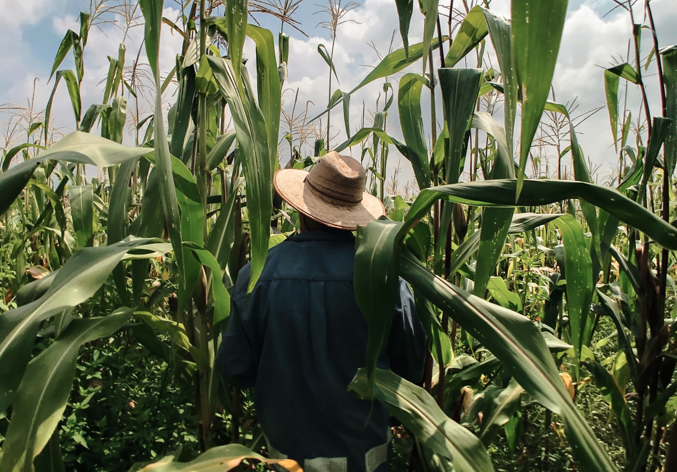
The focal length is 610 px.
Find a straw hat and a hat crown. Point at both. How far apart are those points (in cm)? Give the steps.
Straw hat: pixel (329, 191), depth ≈ 189.9 cm
Hat crown: pixel (338, 177), depth ≈ 188.3 cm
Offset across the image ≈ 5.1 cm
Depth offset = 189.9 - 188.3 = 1.6 cm
Distance = sqrt(offset across the image^2 + depth offset^2) = sqrt(5.1^2 + 1.6^2) = 5.3 cm
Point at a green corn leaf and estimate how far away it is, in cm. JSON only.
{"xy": [250, 158], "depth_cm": 141.1}
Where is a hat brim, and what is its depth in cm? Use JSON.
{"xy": [323, 208], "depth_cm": 189.0}
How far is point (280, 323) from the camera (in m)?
1.801
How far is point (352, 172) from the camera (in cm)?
191.0
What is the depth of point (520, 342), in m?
1.358
